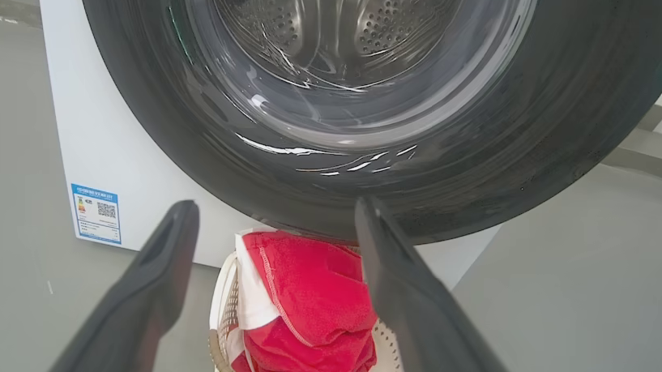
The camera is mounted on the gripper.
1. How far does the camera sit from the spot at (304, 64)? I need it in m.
Somewhere near 0.446 m.
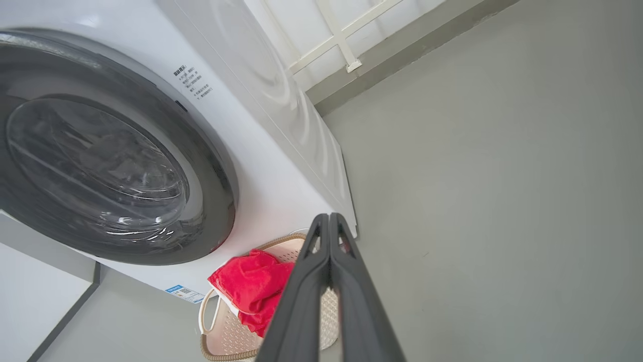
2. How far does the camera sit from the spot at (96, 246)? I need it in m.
Somewhere near 0.535 m.
